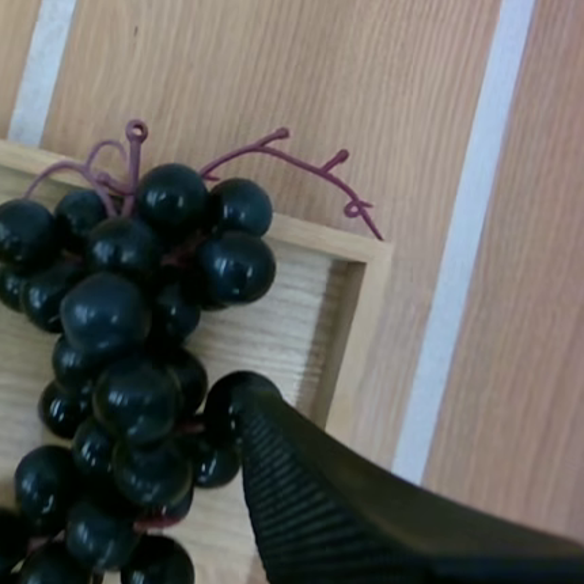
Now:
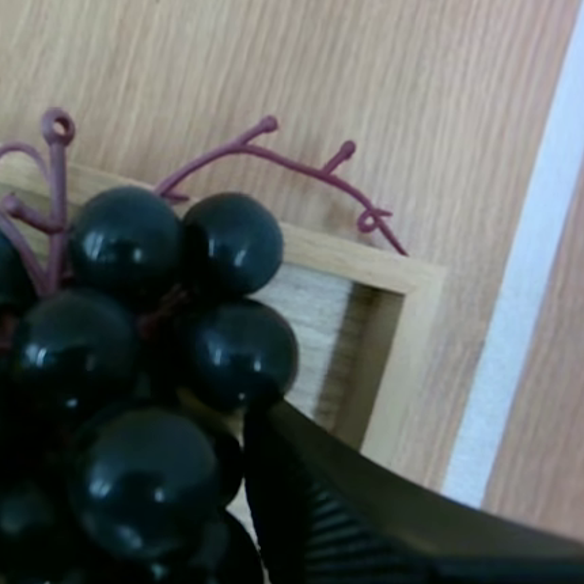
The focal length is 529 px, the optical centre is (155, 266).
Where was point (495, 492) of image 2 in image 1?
[444, 418]
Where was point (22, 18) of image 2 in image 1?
[98, 80]
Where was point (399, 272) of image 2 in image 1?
[362, 247]
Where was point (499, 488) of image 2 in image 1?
[447, 415]
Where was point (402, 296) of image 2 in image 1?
[364, 264]
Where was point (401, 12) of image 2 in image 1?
[361, 73]
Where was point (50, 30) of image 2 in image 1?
[118, 88]
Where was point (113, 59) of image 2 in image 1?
[161, 107]
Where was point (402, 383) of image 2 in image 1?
[367, 325]
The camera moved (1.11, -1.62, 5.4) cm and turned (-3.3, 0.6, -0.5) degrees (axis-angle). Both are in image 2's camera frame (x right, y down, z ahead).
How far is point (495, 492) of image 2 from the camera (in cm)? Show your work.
In image 1: (444, 418)
Lens distortion: small
Corrected for the turn = (444, 418) rotated by (3.3, -0.6, 0.5) degrees = (431, 387)
Disparity in y = 387 - 492 = -105 px
Pixels from centre = 387 - 266 = 121 px
Depth = (focal length * move down - pixels from centre * move ahead) / disparity = (529 * (-1.62) - 121 * 5.4) / (-105) = (-856.98 - 653.4) / (-105) = -1510.38 / (-105) = 14.4 cm
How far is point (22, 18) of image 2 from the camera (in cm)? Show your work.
In image 1: (98, 80)
Lens distortion: small
Corrected for the turn = (98, 80) rotated by (3.3, -0.6, 0.5) degrees = (93, 44)
Disparity in x = 93 - 22 = 71 px
Pixels from centre = 93 - 155 = -62 px
Depth = (focal length * move right - pixels from centre * move ahead) / disparity = (529 * 1.11 - (-62) * 5.4) / 71 = (587.19 - (-334.8)) / 71 = 921.99 / 71 = 13.0 cm
